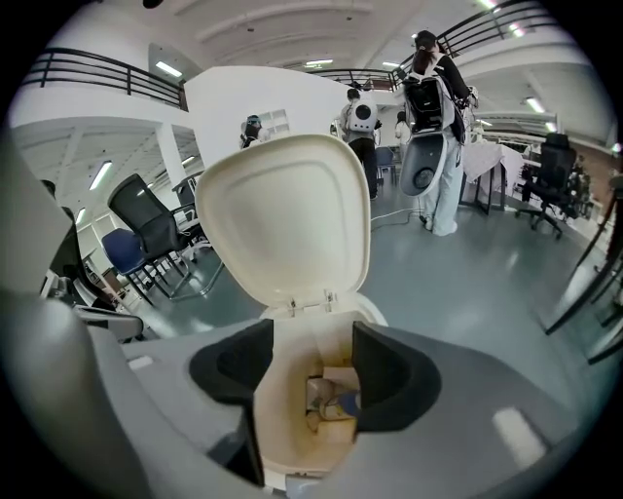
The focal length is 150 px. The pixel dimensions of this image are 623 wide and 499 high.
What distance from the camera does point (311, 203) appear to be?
6.32 inches

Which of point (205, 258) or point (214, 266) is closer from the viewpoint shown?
point (214, 266)

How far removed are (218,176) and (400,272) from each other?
88.7cm

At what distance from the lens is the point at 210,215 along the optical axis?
14.7 cm

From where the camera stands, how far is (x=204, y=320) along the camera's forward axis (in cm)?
74.2

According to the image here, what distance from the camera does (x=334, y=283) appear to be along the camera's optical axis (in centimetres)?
23.1

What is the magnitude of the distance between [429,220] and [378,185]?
213.3 cm

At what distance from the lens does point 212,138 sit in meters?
2.247

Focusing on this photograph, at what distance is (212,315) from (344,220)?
3.292ft

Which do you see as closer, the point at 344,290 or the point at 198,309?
the point at 344,290

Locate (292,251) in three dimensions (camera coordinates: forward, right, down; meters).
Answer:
(0.196, -0.028, 0.005)

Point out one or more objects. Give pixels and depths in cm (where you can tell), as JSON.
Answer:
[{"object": "trash", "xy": [332, 400]}, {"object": "raised lid", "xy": [282, 215], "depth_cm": 16.7}]

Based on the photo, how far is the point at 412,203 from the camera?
5.295 feet

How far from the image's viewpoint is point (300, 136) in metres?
0.117

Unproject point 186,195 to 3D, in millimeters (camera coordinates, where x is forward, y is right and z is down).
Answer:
(1679, -1848, -774)

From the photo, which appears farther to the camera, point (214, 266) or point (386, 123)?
point (386, 123)

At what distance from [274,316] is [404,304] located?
2.017ft

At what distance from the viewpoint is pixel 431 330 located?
44.7cm
